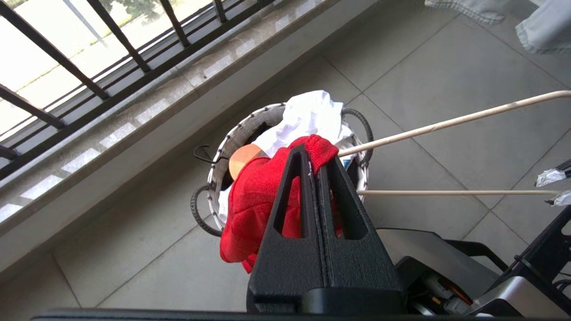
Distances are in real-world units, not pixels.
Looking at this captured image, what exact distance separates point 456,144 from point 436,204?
9.59 inches

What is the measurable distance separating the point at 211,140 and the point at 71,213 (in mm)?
495

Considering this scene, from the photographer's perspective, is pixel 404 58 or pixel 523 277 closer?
pixel 523 277

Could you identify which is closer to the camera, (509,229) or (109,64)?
(109,64)

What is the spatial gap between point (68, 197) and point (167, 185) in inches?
11.44

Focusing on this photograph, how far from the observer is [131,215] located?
1005 millimetres

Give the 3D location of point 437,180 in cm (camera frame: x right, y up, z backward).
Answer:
(54.0, -5.9, -100.2)

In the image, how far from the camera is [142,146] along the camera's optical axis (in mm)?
868

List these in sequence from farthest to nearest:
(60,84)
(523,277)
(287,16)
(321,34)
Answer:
(321,34), (287,16), (60,84), (523,277)

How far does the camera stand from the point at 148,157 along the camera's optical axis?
0.936 m

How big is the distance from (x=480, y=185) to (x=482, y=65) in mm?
506

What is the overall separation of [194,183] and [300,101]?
534 mm

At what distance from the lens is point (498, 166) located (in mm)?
1012

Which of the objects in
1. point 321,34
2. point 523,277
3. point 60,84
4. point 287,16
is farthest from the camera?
point 321,34

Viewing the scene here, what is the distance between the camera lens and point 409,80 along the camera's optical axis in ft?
3.712

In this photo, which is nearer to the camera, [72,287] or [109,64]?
[109,64]

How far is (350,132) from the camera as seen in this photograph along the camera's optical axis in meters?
0.662

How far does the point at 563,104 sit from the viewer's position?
1.080 meters

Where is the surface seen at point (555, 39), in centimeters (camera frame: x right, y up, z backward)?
(58.6, 26.5, -61.4)

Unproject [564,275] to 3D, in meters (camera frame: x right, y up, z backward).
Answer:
(0.482, -0.192, -0.489)

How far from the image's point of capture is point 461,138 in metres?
1.048

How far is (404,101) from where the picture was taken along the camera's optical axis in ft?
3.623

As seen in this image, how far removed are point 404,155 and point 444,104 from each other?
27.6 cm
